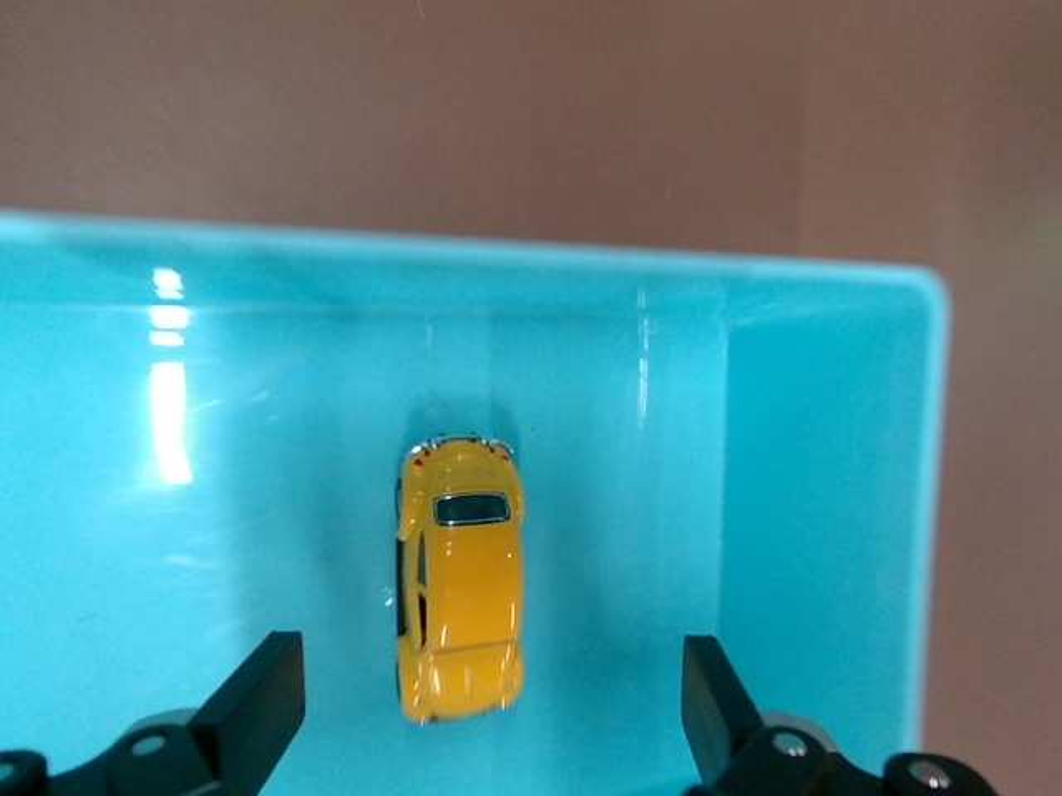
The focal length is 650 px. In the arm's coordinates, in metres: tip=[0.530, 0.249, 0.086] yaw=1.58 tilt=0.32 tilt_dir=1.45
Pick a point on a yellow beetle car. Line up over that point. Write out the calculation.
Yellow beetle car: at (458, 493)
Going straight down, the gripper lands at: (457, 577)
Offset right in the image ≈ 0.002 m
Offset up in the image ≈ 0.027 m
Image right, in the arm's axes = (cos(yaw), sin(yaw)) = (cos(1.58), sin(1.58)) = (-0.009, 1.000)
Image up, in the arm's axes = (-sin(yaw), cos(yaw)) = (-1.000, -0.009)
Move = offset right · image right + offset up · image up = 0.002 · (-0.009, 1.000) + 0.027 · (-1.000, -0.009) = (-0.027, 0.002) m
Target = tip + move = (0.530, 0.249) + (-0.027, 0.002) = (0.503, 0.251) m
Distance to move = √((-0.027)² + 0.002²) = 0.027 m
Already lined up (within 0.02 m)? 0.027 ≥ 0.02, so no
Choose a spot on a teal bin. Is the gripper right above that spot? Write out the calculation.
Teal bin: at (720, 422)
Going straight down, the gripper lands at: (457, 577)
Offset right in the image ≈ 0.129 m
Offset up in the image ≈ 0.037 m
Image right, in the arm's axes = (cos(yaw), sin(yaw)) = (cos(1.58), sin(1.58)) = (-0.009, 1.000)
Image up, in the arm's axes = (-sin(yaw), cos(yaw)) = (-1.000, -0.009)
Move = offset right · image right + offset up · image up = 0.129 · (-0.009, 1.000) + 0.037 · (-1.000, -0.009) = (-0.038, 0.129) m
Target = tip + move = (0.530, 0.249) + (-0.038, 0.129) = (0.492, 0.378) m
Distance to move = √((-0.038)² + 0.129²) = 0.134 m
Lined up (within 0.02 m)? 0.134 ≥ 0.02, so no
